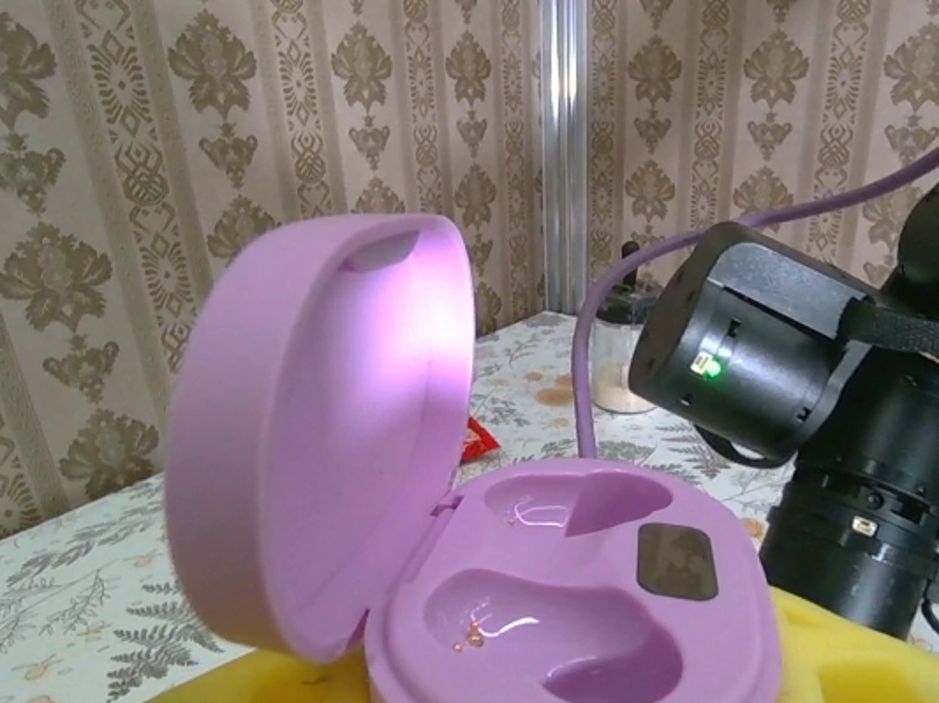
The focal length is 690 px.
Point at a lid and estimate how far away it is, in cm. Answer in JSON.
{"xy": [325, 457], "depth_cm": 7.3}
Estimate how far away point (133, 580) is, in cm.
41.6
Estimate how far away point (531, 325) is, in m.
0.856
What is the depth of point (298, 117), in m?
0.583
